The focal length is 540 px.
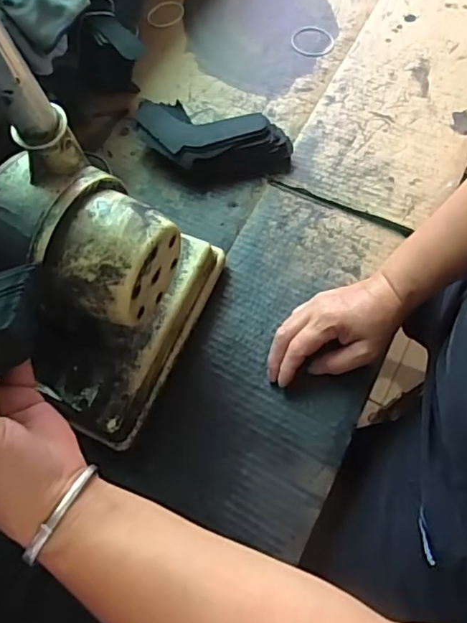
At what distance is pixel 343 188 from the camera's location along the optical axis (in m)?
0.609

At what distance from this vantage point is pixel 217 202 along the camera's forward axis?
62.4cm

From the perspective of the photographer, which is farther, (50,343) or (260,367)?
(260,367)

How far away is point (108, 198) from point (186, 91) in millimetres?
329

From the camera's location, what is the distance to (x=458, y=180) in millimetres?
596

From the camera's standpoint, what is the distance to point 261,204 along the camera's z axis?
24.23 inches

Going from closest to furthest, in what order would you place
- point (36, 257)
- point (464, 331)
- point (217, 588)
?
point (217, 588)
point (36, 257)
point (464, 331)

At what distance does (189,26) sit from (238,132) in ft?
0.814

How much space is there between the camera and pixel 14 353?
0.476 metres

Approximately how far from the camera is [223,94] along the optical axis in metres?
0.673

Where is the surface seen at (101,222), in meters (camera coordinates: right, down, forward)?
(-0.100, -0.069, 0.403)

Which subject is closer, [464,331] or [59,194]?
[59,194]

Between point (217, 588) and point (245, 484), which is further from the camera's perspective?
point (245, 484)

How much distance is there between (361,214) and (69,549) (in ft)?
1.424

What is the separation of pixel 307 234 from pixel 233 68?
0.267m

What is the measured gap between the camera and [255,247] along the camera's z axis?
601 millimetres

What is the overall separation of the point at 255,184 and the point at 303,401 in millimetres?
256

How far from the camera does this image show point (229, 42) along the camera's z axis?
699 millimetres

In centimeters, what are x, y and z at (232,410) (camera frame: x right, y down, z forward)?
(-0.1, 9.1, 54.3)

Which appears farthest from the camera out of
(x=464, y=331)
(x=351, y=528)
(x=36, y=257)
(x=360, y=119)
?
(x=360, y=119)

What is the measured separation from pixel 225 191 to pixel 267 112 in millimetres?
129

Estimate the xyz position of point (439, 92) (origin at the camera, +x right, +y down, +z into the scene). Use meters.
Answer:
(0.258, -0.275, 0.637)

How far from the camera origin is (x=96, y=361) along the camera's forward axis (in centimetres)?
50.3
